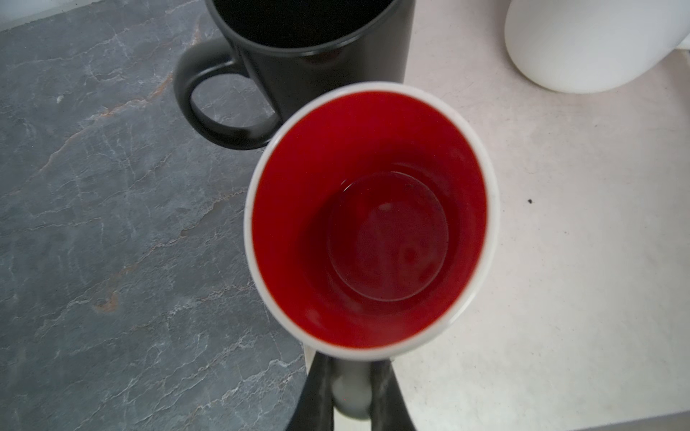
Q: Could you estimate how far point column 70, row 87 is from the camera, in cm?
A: Roughly 21.6 centimetres from the viewpoint.
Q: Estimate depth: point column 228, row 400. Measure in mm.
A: Roughly 154 millimetres.
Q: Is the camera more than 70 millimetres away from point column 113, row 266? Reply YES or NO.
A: YES
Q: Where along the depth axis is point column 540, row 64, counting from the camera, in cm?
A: Close to 15.3 centimetres.
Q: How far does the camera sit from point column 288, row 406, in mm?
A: The depth is 150 millimetres.
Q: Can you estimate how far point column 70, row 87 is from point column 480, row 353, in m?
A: Just about 0.383 metres.
